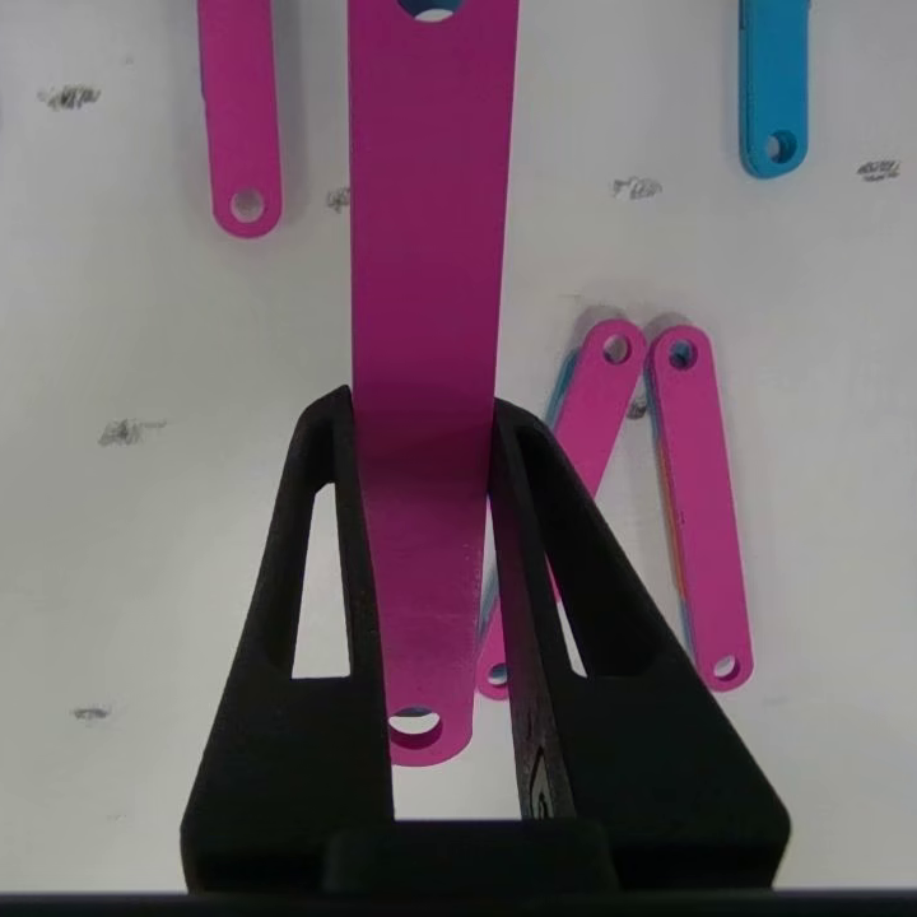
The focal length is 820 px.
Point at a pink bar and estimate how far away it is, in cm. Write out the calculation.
Location: (243, 65)
Edges: (206, 120), (276, 115)
Apparent size = sqrt((276 - 206)^2 + (120 - 115)^2) = 70 px
Actual size ≈ 1.9 cm
Depth = focal length * actual size / apparent size = 820 * 1.9 / 70 = 22.3 cm
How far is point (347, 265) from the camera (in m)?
0.252
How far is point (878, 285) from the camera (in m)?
0.275
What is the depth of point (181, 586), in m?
0.267
